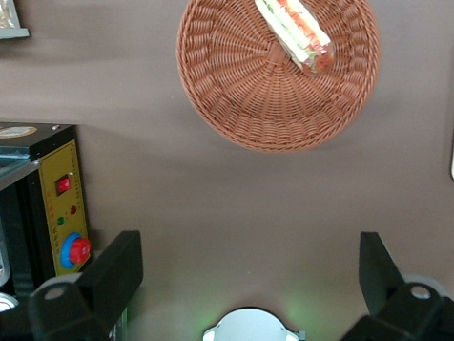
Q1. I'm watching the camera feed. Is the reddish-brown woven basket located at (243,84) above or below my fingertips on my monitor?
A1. The reddish-brown woven basket located at (243,84) appears above the fingertips in the 2D image.

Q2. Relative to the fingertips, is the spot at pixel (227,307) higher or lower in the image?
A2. The spot at pixel (227,307) is lower in the image.

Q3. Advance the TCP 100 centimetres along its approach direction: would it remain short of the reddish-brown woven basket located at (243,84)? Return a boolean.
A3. false

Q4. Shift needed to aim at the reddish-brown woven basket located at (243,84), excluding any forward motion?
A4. Adjust 4.5 centimetres left and 3.4 centimetres up.

